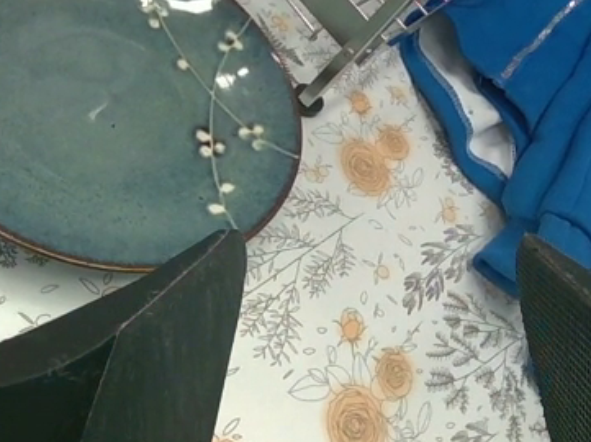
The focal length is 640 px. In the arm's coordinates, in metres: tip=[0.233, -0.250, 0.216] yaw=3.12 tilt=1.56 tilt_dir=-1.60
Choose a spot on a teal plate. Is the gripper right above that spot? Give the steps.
Teal plate: pixel (69, 81)
Spot straight below the gripper: (100, 440)
Gap right in the image ≈ -0.068 m
Gap up in the image ≈ 0.163 m
Image right, in the arm's axes = (cos(yaw), sin(yaw)) = (cos(3.12), sin(3.12)) = (-1.000, 0.022)
Image up, in the arm's axes = (-sin(yaw), cos(yaw)) = (-0.022, -1.000)
Move = gap right × image right + gap up × image up = -0.068 × (-1.000, 0.022) + 0.163 × (-0.022, -1.000) = (0.064, -0.164) m
Target = tip + move = (0.233, -0.250) + (0.064, -0.164) = (0.297, -0.414) m
Distance to move = √(0.064² + (-0.164)²) = 0.176 m
Lined up (within 0.02 m)? 0.176 ≥ 0.02, so no
